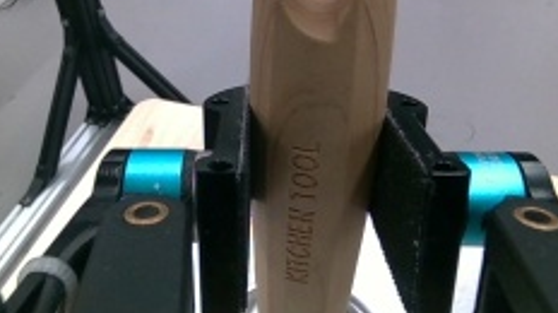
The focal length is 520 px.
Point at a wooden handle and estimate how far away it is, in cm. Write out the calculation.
Pixel: (321, 27)
Edge pixels: (251, 78), (386, 86)
Size in the image = √((386 − 251)² + (86 − 78)²) = 135 px
Actual size ≈ 2.3 cm
Distance = focal length × actual size / size in the image = 520 × 2.3 / 135 = 8.9 cm
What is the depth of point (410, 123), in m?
0.090
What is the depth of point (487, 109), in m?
1.524
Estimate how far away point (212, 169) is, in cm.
7.9
